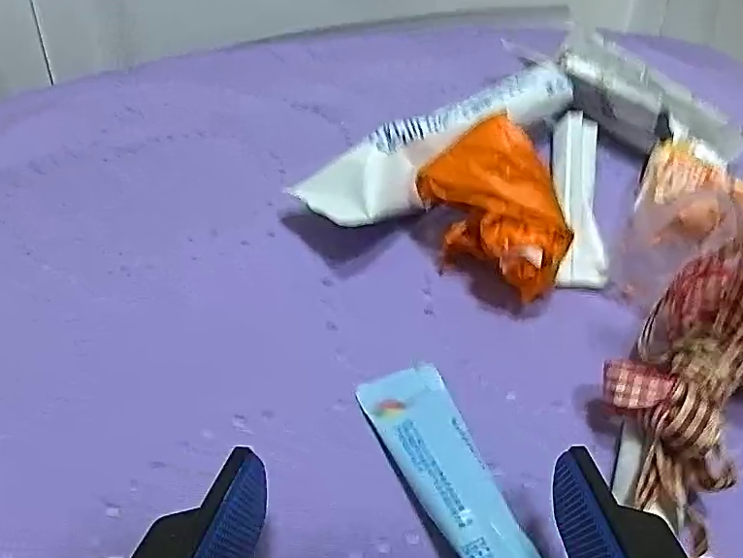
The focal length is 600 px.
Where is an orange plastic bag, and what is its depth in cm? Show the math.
Position in the image: (493, 173)
Edge pixels: (464, 135), (531, 300)
Apparent size = sqrt((531 - 464)**2 + (300 - 135)**2) = 178 px
Actual size ~ 5.6 cm
Distance = focal length * actual size / apparent size = 600 * 5.6 / 178 = 18.9 cm
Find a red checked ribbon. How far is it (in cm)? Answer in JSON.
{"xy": [713, 335], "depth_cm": 15.0}
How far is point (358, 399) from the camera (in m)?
0.163
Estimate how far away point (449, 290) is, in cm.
19.3
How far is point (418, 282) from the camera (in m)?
0.195
